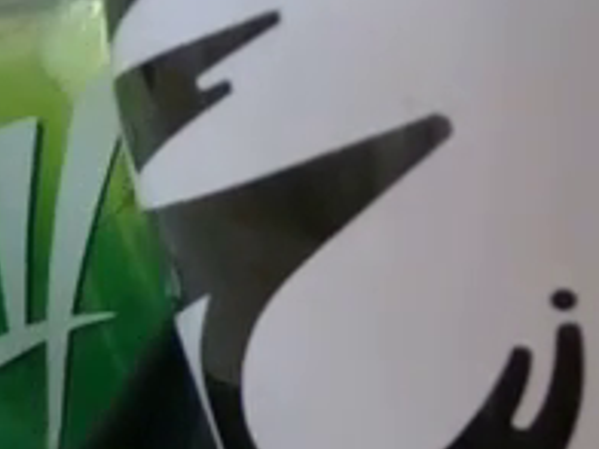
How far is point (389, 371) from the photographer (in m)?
0.07

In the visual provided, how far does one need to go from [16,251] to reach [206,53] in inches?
1.75

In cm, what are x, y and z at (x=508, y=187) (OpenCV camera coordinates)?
(1.2, -0.2, 5.8)

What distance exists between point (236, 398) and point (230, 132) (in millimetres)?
21

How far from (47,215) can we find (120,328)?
0.059 feet

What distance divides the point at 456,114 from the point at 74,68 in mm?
51

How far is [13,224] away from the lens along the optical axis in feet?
0.33

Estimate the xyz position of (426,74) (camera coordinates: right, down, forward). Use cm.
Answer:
(0.7, -0.8, 5.7)

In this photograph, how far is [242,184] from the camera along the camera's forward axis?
6.7 centimetres

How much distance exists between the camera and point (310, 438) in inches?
2.83

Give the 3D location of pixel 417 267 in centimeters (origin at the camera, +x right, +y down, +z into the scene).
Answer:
(0.7, 0.3, 6.2)

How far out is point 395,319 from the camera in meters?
0.06

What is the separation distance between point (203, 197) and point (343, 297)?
12mm

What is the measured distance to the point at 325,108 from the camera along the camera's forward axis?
61 millimetres

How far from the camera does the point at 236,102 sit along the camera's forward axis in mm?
64

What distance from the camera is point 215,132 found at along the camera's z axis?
0.07m

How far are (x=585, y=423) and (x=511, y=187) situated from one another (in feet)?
0.06

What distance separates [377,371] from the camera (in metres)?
0.07
